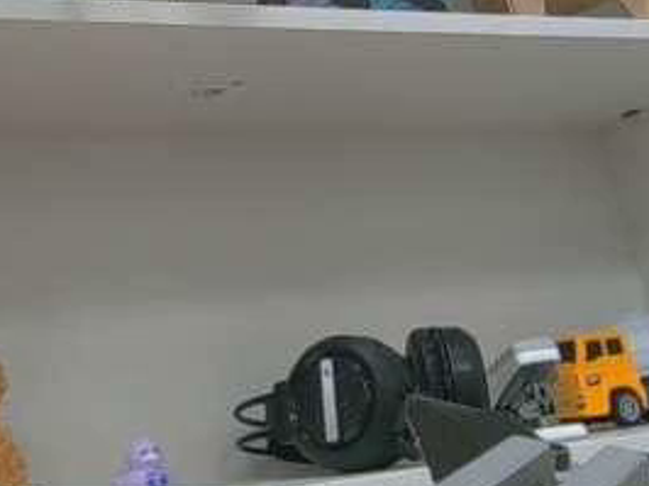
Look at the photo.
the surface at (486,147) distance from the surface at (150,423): 49.1 centimetres
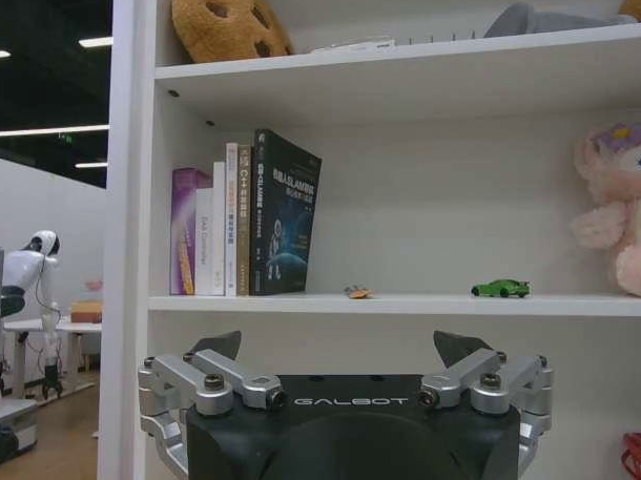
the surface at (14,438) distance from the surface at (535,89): 308.0 centimetres
